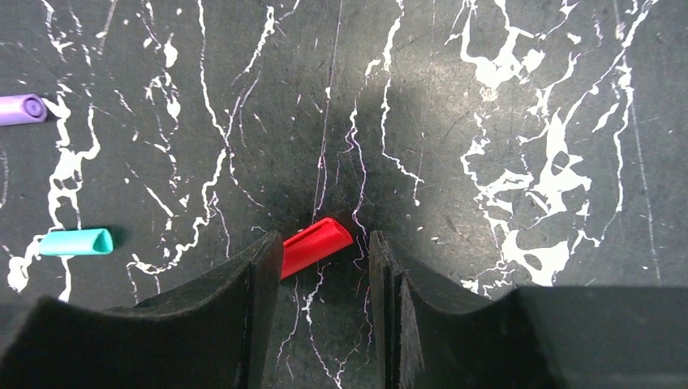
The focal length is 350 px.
Query: Does the purple cap at (19, 109) lie closer than 30 centimeters to the tips of the claw? Write 1 for yes and 0 for no.
Result: 1
Query: Checking: how far is the teal cap at (76, 241) from my camera right now (cm)?
Result: 16.6 centimeters
Query: Does the end effector need a leftward or rightward shift to align with the teal cap at (76, 241)?
Result: left
Query: Is the red cap at (312, 245) left or right of the gripper, and by how much (cm)?
Result: left 0.5 centimeters
